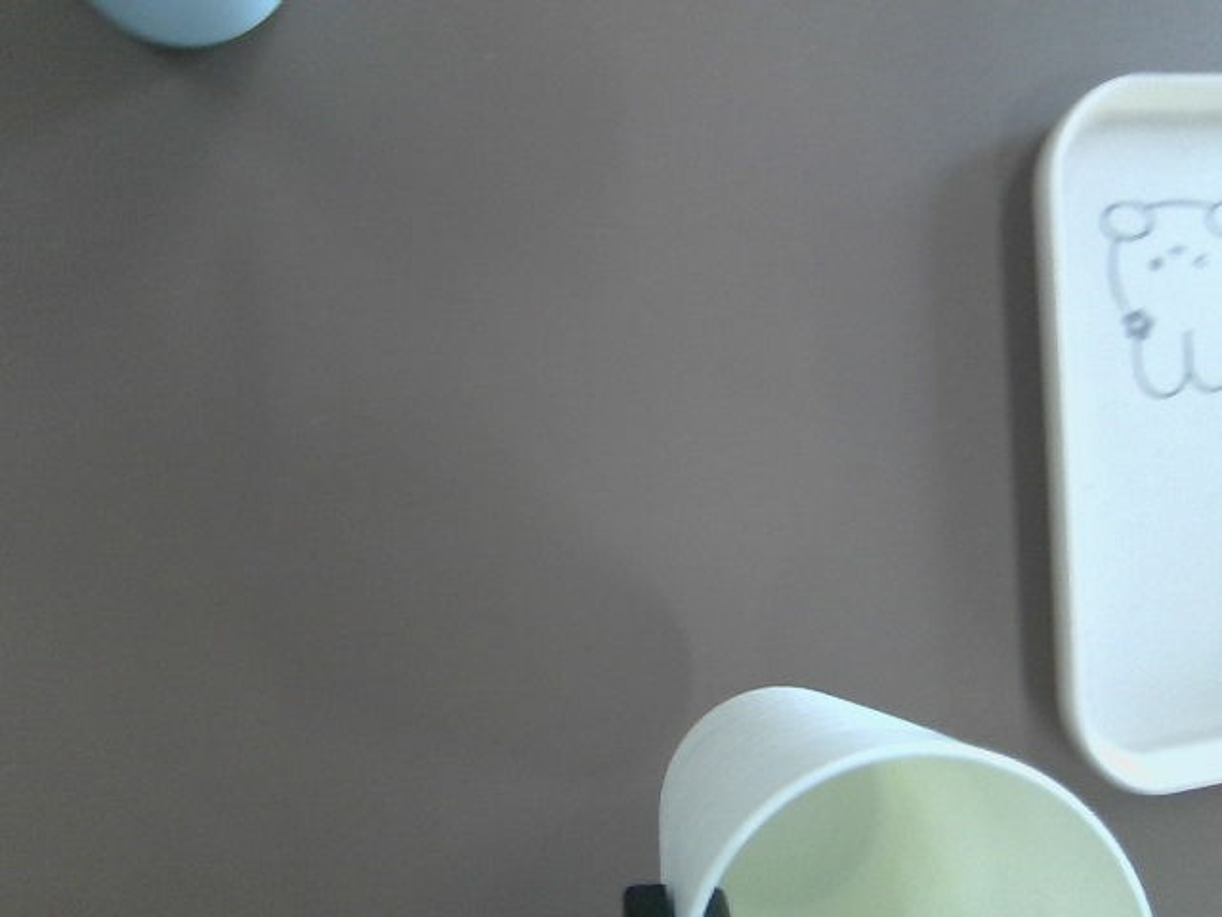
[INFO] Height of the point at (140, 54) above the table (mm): 0
